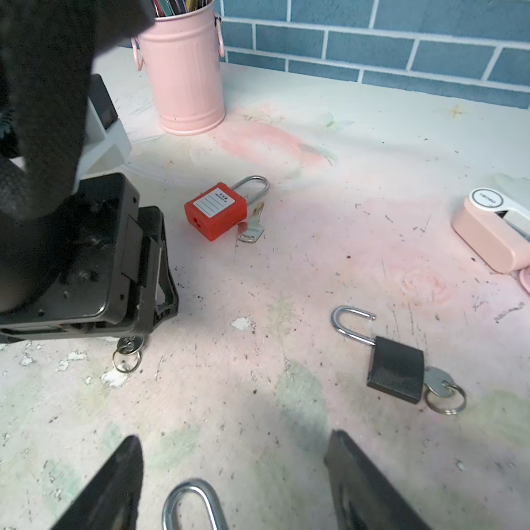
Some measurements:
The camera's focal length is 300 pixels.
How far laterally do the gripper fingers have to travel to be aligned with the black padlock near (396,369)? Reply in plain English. To be in line with the black padlock near (396,369), the fingertips should slide 102 mm to the right.
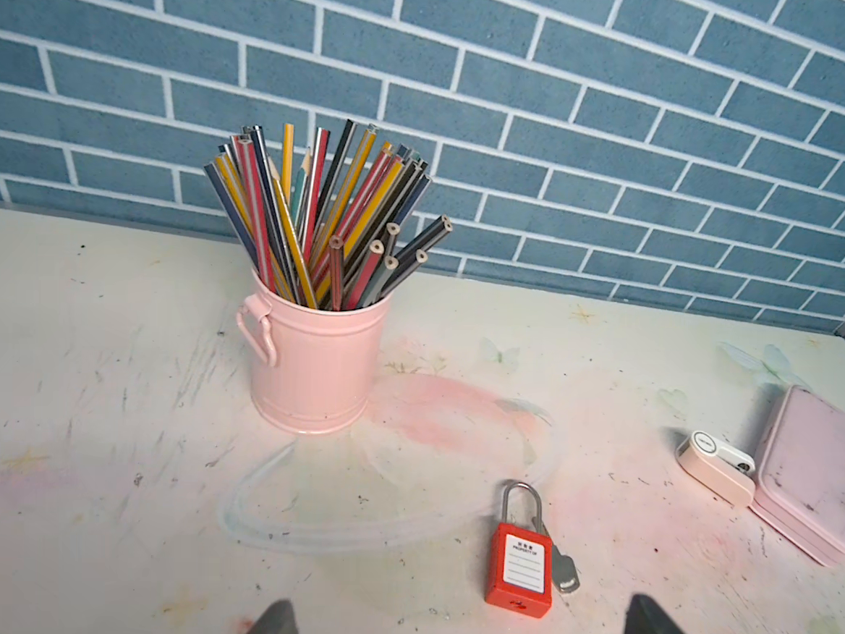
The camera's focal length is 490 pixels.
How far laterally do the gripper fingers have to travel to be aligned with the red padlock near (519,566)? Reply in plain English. To be in line with the red padlock near (519,566), the fingertips should slide 44 mm to the right.
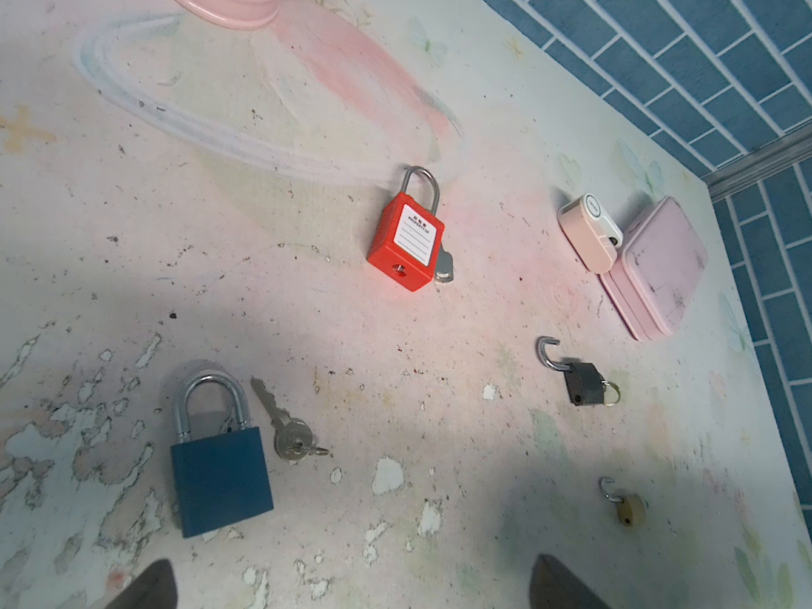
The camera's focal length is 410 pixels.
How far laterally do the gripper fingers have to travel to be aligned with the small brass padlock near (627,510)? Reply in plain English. To be in line with the small brass padlock near (627,510), the fingertips should slide 216 mm to the right.
